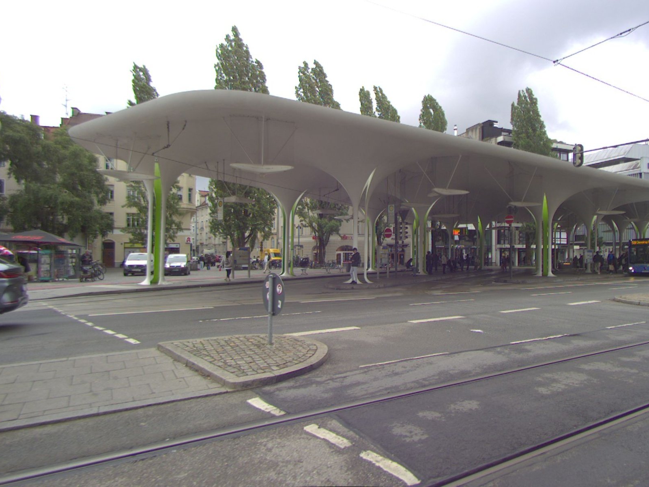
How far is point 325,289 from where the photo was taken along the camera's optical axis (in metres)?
17.1

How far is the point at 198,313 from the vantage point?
9.61 metres

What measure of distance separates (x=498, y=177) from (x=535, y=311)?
70.9 ft

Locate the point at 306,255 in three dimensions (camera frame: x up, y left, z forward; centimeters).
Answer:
(-177, 284, 6436)

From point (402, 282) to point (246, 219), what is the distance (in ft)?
103

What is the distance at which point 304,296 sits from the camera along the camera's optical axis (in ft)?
44.9

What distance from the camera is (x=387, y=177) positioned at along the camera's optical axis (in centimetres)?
2811

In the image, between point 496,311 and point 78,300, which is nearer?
point 496,311

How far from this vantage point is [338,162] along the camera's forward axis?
65.9 feet

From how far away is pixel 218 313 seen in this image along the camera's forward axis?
371 inches

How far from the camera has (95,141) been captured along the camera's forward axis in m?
19.0

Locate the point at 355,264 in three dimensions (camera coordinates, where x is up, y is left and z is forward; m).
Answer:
(-1.03, -1.60, 20.26)

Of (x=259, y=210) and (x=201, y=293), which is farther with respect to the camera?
(x=259, y=210)

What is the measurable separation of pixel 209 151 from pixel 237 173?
5247 mm

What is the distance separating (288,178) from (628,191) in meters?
27.5

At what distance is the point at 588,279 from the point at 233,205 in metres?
37.0

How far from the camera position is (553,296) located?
1261 centimetres

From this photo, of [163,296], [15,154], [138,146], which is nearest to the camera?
[163,296]

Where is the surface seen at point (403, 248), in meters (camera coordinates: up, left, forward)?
(-0.74, -12.66, 63.45)

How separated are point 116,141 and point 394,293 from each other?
14.5 meters

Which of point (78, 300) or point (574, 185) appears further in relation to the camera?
point (574, 185)

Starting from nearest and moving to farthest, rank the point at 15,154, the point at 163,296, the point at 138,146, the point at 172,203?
the point at 163,296
the point at 138,146
the point at 15,154
the point at 172,203

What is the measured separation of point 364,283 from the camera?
19082 mm
